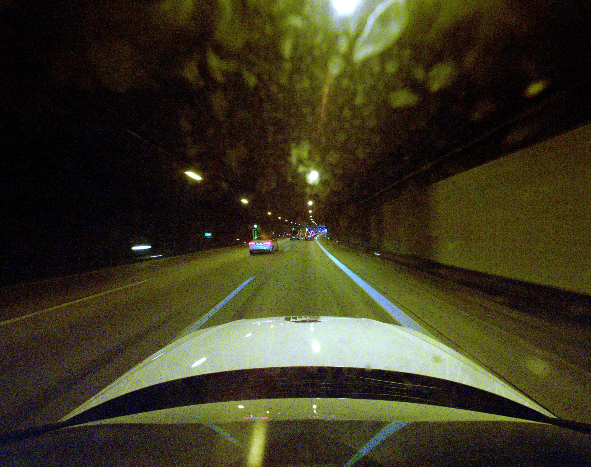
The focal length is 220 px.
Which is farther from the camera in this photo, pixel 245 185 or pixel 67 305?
pixel 245 185

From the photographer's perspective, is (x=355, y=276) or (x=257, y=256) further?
(x=257, y=256)

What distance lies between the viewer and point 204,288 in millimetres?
6307

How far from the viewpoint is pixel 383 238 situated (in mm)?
15119

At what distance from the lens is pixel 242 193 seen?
58.5 ft

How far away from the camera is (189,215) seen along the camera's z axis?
67.4 feet

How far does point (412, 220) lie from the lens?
36.0ft

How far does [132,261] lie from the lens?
1228cm

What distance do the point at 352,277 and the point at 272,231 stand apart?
55.6 metres

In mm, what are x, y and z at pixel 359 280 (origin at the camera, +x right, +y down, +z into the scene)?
(1912, 1527, 7137)

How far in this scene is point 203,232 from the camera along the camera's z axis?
76.5 feet

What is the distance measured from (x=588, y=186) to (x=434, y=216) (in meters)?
4.93

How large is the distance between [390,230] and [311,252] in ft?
19.9

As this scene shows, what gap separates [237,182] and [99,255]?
957cm

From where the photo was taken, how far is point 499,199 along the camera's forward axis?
607 centimetres

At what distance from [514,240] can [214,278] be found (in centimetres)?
882

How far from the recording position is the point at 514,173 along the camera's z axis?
220 inches

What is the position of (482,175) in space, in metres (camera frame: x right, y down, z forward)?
(5.48, -1.68, 6.63)

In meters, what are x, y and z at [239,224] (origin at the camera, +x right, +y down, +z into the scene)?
(-9.62, -1.26, 35.36)

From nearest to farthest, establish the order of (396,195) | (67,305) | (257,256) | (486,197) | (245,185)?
(67,305), (486,197), (396,195), (257,256), (245,185)

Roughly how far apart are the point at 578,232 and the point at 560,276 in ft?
3.23

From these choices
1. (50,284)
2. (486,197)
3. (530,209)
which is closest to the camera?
(530,209)

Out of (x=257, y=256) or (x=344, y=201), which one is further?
(x=344, y=201)
